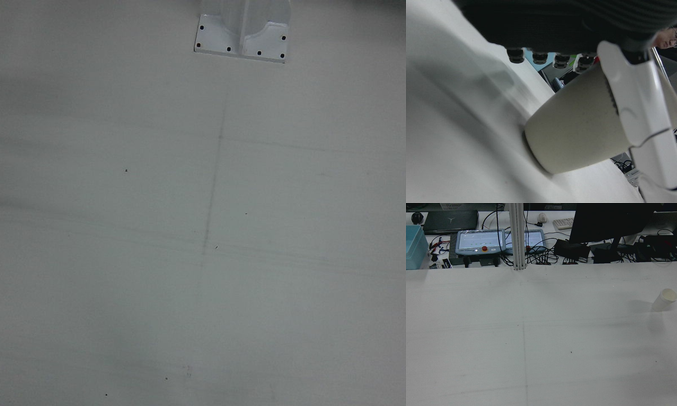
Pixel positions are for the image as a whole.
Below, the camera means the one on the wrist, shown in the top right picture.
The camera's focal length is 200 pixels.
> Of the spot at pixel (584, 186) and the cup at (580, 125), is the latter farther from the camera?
No
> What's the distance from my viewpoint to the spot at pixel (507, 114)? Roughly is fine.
About 170 millimetres
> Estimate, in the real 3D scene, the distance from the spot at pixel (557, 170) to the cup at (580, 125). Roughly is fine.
About 46 millimetres
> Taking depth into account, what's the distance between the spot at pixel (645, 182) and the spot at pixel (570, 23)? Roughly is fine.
About 74 millimetres
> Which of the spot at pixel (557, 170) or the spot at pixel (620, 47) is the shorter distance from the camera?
The spot at pixel (620, 47)
